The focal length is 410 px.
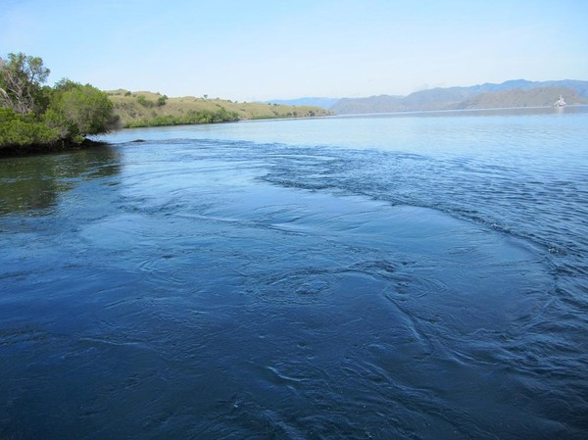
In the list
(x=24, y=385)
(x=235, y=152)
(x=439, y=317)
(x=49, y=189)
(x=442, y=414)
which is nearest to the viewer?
(x=442, y=414)

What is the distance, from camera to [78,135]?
160 feet

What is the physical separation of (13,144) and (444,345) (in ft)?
149

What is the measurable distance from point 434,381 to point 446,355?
66cm

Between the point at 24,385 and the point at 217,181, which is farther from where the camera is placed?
the point at 217,181

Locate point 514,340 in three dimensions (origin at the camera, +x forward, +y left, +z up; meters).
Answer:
(6.20, -3.29, -1.80)

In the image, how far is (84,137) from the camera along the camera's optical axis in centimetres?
5219

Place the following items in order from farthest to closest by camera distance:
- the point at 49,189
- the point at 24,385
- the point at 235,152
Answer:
the point at 235,152
the point at 49,189
the point at 24,385

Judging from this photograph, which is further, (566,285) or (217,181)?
(217,181)

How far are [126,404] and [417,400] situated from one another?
3634 mm

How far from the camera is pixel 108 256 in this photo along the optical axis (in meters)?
10.6

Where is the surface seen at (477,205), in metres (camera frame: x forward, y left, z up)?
(14.27, -6.32, 0.51)

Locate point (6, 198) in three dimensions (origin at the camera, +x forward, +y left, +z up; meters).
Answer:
(19.70, 13.67, 1.02)

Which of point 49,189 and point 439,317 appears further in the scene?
point 49,189

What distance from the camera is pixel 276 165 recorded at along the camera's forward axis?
91.1 feet

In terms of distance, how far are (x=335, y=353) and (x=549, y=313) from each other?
3811 millimetres

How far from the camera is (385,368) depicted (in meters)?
5.65

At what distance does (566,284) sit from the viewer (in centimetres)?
795

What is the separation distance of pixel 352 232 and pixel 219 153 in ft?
94.3

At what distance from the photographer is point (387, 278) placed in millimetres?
8547

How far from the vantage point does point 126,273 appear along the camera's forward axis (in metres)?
9.38

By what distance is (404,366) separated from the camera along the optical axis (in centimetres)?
571

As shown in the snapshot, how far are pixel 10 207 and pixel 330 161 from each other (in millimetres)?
18517
